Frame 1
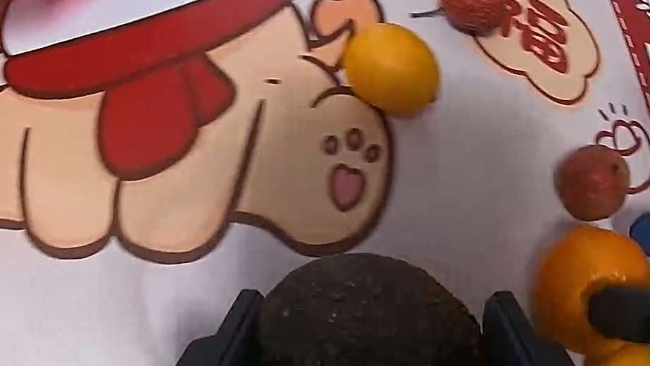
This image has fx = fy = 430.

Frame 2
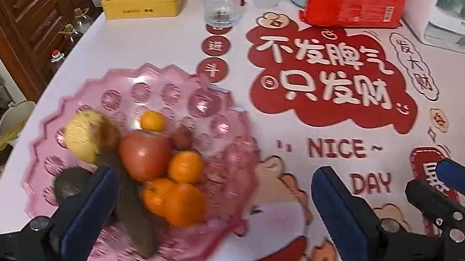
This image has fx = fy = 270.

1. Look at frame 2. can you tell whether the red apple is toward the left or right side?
left
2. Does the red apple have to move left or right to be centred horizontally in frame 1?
left
